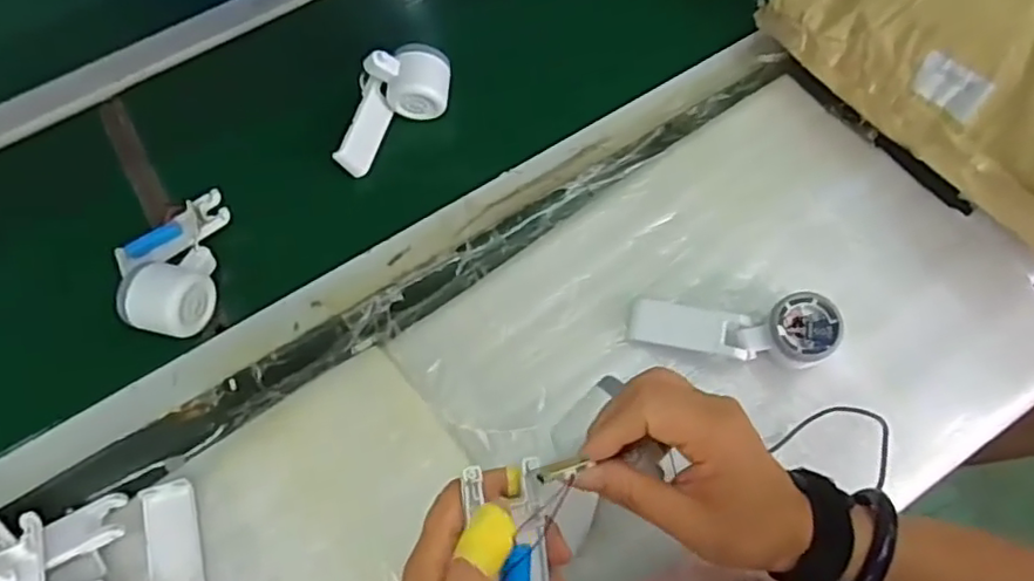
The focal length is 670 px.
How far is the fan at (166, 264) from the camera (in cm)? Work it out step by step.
Edge pixels: (186, 202), (186, 339)
Actual span ≈ 12.2 cm
Apparent span = 339 - 202 = 137 px
Distance = focal length · actual span / apparent span = 670 · 12.2 / 137 = 59.7 cm
